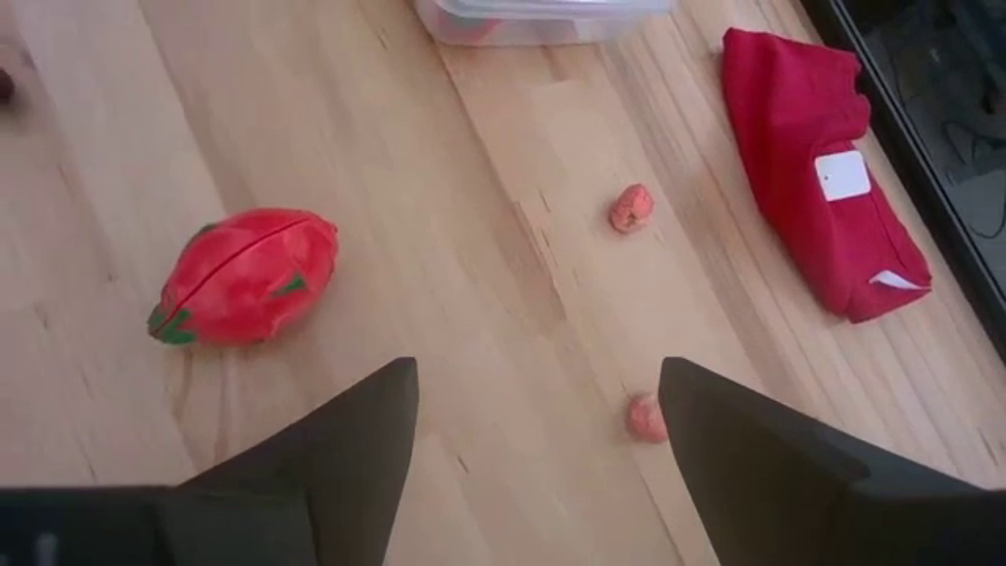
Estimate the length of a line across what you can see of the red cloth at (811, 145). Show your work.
Actual size ≈ 22.1 cm
Edge pixels: (775, 36), (869, 318)
Apparent size = √((869 − 775)² + (318 − 36)²) = 297 px
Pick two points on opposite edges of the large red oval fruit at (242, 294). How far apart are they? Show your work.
Actual size ≈ 4.9 cm
Edge pixels: (242, 213), (242, 343)
Apparent size = 343 − 213 = 130 px
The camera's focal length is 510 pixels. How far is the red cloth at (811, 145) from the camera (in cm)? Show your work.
Depth = focal length × actual size / apparent size = 510 × 22.1 / 297 = 37.9 cm
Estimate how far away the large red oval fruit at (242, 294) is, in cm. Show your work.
Depth = focal length × actual size / apparent size = 510 × 4.9 / 130 = 19.2 cm
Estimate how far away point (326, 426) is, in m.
0.072
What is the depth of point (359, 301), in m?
0.240
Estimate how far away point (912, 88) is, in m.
2.237
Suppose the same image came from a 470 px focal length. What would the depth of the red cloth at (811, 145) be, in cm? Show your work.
Depth = focal length × actual size / apparent size = 470 × 22.1 / 297 = 35.0 cm
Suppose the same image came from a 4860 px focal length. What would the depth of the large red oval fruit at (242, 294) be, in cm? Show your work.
Depth = focal length × actual size / apparent size = 4860 × 4.9 / 130 = 183.2 cm
